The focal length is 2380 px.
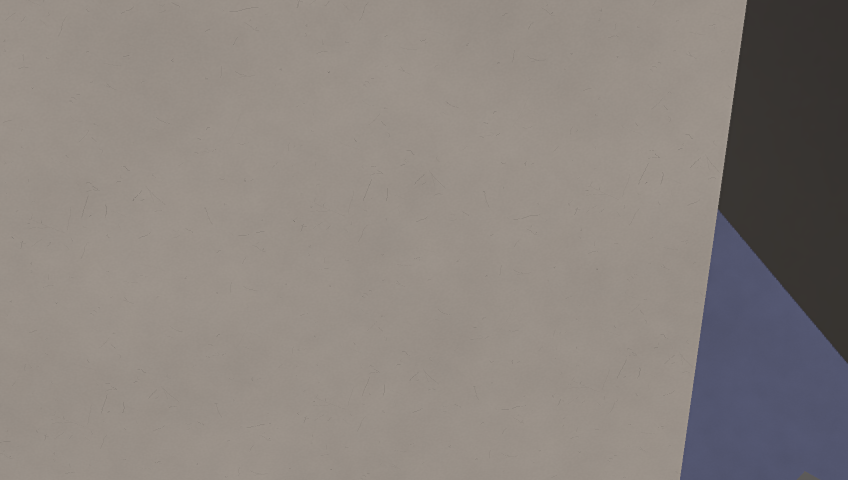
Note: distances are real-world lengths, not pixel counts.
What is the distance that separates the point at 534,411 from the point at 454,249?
0.076 m

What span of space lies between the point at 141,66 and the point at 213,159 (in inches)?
1.51

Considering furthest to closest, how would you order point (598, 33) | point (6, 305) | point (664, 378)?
point (664, 378) → point (6, 305) → point (598, 33)

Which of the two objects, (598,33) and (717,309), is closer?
(598,33)

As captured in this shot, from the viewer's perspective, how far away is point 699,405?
130.4 cm

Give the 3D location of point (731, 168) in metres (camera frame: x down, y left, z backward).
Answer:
(-0.064, -0.274, -2.121)

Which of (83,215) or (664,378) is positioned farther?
(664,378)

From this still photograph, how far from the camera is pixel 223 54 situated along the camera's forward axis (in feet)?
2.090

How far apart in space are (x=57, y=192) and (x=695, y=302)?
19.6 centimetres

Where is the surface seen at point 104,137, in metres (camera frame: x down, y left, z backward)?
(-0.028, 0.088, -0.652)

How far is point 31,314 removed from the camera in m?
0.693

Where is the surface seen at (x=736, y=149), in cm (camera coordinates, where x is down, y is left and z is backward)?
(-8.0, -27.6, -210.2)

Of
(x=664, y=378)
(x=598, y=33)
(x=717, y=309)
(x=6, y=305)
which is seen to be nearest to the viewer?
(x=598, y=33)

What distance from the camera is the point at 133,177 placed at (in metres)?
0.662

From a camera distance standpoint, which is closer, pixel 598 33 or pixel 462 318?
pixel 598 33

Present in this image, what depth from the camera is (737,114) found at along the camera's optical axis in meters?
2.083

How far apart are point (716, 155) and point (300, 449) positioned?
6.46 inches

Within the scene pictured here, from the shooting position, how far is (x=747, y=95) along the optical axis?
6.746ft

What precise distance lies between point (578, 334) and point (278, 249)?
100mm

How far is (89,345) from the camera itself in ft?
2.308

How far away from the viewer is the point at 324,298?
2.303 ft

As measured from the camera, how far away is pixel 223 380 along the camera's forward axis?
0.720 meters

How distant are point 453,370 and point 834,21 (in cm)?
122.2
